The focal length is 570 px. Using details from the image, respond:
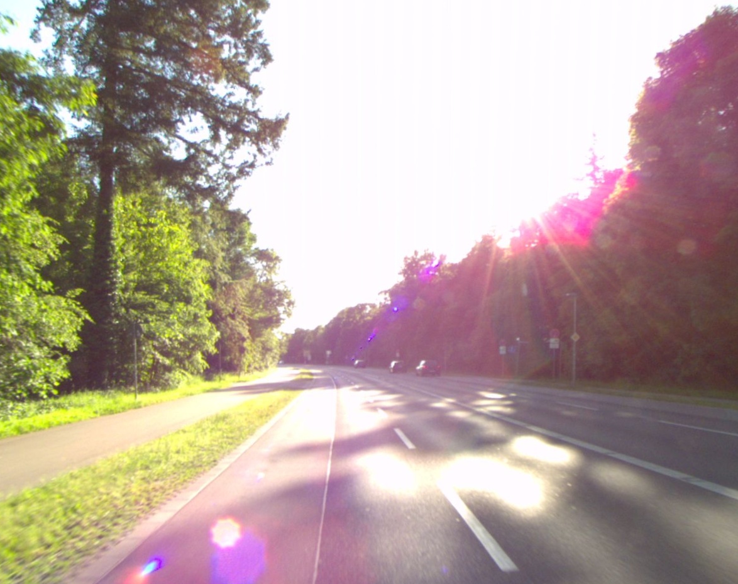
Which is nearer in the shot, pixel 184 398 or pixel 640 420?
pixel 640 420

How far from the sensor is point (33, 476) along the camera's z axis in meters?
8.10

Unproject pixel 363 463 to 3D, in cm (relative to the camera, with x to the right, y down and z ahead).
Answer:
(-11, 284, 917)

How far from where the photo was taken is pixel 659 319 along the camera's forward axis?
86.2 ft

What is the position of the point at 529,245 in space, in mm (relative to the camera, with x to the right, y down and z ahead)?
(13775, -3713, 51260)

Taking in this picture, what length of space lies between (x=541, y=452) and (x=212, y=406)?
14.3 m

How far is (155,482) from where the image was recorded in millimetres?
7591

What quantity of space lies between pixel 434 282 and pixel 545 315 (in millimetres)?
30159

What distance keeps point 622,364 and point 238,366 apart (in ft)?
106

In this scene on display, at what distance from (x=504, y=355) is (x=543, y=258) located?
1110cm

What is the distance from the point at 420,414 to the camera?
56.2 ft

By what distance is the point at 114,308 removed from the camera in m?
23.0

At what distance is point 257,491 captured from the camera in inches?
289

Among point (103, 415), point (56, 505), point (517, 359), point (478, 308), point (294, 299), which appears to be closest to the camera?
point (56, 505)

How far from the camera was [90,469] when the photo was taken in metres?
8.70

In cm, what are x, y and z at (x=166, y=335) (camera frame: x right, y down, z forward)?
(-864, 187, 2394)

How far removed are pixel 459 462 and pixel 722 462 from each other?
3.88 metres

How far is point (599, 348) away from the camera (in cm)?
3489

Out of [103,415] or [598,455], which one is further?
[103,415]

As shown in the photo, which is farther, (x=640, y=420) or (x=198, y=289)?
(x=198, y=289)

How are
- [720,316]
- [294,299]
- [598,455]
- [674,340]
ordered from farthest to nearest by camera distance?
[294,299] > [674,340] > [720,316] > [598,455]

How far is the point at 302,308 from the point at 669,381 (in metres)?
47.4

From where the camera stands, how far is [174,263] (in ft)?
107
